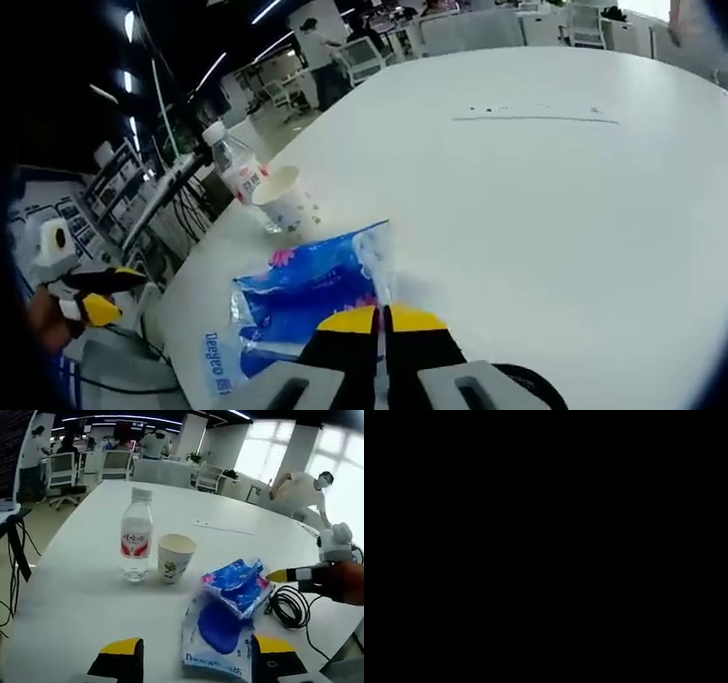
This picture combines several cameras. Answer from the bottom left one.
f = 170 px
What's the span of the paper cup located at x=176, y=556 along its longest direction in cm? Judging from the image, the paper cup located at x=176, y=556 is about 9 centimeters long.
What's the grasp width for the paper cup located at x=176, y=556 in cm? For the paper cup located at x=176, y=556, the width is 6 centimeters.
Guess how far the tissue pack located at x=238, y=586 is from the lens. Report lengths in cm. Measured from the camera, the tissue pack located at x=238, y=586 is 28 centimeters away.
